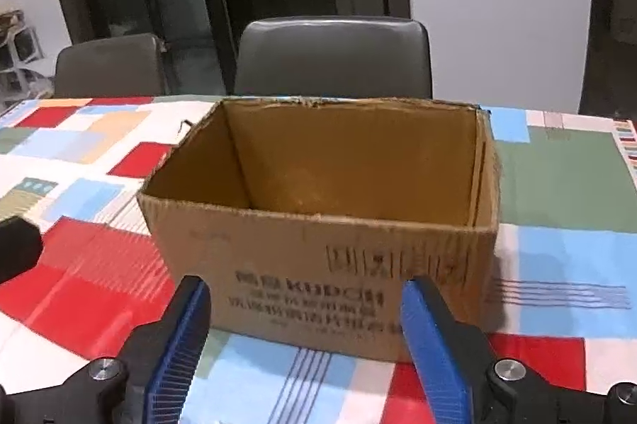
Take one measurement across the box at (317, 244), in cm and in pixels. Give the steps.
Actual span ≈ 20.2 cm
Edge pixels: (317, 348), (319, 99)
Span in the image = √((319 - 317)² + (348 - 99)²) = 249 px
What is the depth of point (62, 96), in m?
0.99
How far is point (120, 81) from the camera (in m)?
0.91
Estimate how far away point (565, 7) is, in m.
1.12
